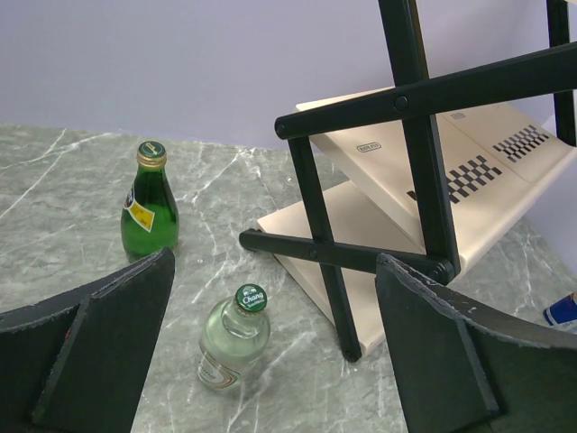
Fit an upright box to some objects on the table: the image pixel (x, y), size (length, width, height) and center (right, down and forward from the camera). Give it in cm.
1. clear glass bottle: [236, 331]; [5.8, 4.5, 16.8]; [-5.9, 13.0, 34.5] cm

